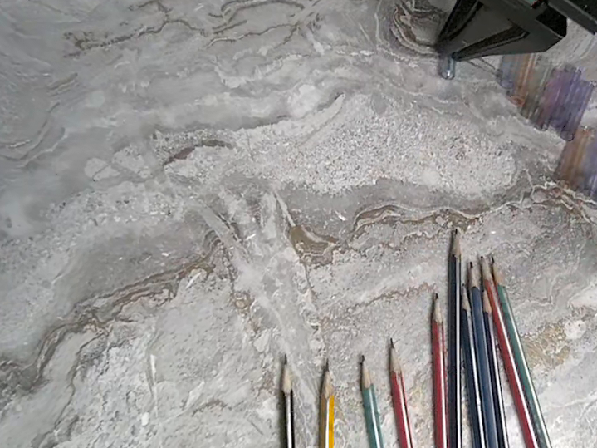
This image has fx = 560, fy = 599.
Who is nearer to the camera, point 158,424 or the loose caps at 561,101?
point 158,424
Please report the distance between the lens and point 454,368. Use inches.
roughly 12.8 in
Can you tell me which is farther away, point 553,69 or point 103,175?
point 553,69
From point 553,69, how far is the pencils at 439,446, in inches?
roughly 10.5 in
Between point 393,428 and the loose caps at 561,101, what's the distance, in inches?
roughly 9.9 in
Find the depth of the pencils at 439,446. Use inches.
roughly 12.2 in
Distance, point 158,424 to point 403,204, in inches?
roughly 7.2 in
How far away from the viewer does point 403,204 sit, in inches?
roughly 13.9 in
